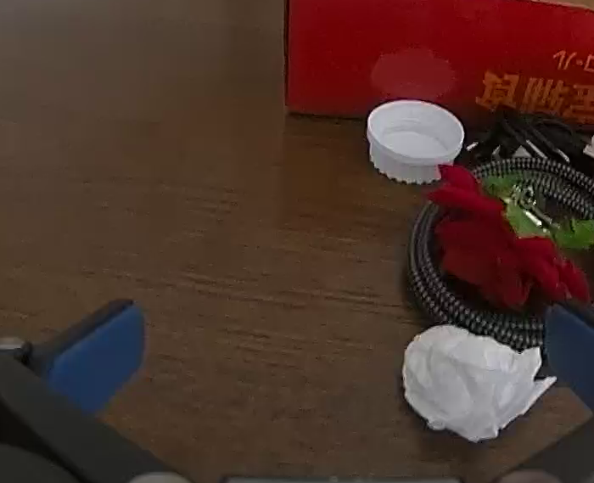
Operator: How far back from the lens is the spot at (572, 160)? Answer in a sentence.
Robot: It's about 25.7 centimetres away.
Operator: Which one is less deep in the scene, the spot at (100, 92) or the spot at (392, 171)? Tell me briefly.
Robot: Should be the spot at (392, 171).
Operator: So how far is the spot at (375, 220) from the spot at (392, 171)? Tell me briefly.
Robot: About 2.5 centimetres.
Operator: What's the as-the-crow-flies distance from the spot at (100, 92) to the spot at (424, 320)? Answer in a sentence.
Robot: I'd say 20.2 centimetres.
